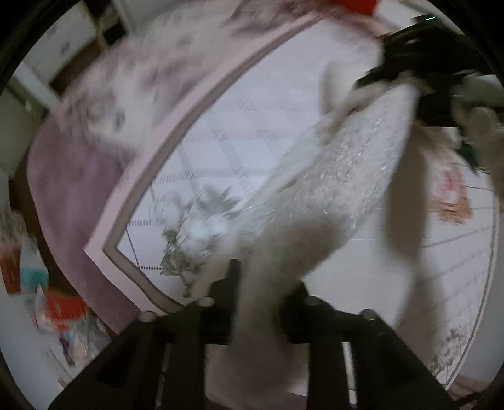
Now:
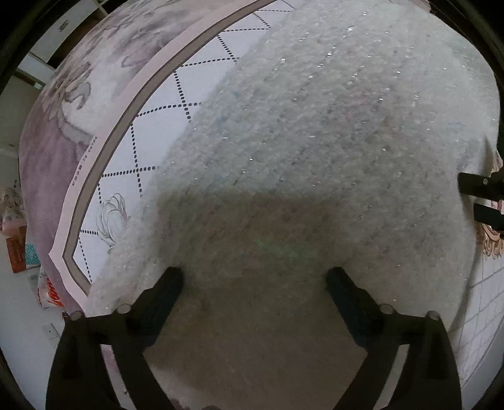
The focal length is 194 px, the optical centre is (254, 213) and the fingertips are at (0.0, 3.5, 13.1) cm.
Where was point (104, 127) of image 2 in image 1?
[150, 147]
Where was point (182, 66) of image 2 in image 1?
[215, 104]
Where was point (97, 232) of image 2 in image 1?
[149, 221]
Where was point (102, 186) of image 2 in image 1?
[154, 189]
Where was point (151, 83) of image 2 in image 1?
[190, 116]
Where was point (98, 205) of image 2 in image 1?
[150, 202]
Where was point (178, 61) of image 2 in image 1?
[211, 98]
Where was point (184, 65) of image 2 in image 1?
[217, 104]
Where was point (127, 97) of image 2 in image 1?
[169, 126]
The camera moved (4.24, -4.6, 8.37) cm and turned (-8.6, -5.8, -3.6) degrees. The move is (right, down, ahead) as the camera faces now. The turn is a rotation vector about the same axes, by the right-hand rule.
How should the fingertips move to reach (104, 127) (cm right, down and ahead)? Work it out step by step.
In image 1: (150, 147)
Lens distortion: too large to triangulate
Depth ≈ 14.1 cm
Right of the camera ≈ -15.6 cm
Down from the camera ≈ -8.9 cm
Offset = (right, down, depth) - fingertips = (-15.6, -8.9, 14.1) - (0.0, 3.5, 13.1) = (-15.6, -12.4, 1.0) cm
Between the fingers? no
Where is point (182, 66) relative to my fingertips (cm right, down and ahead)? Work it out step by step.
In image 1: (215, 104)
Lens distortion: too large to triangulate
Depth ≈ 13.6 cm
Right of the camera ≈ -6.8 cm
Down from the camera ≈ -14.0 cm
Offset = (right, down, depth) - fingertips = (-6.8, -14.0, 13.6) - (0.0, 3.5, 13.1) = (-6.8, -17.5, 0.5) cm
Between the fingers? no
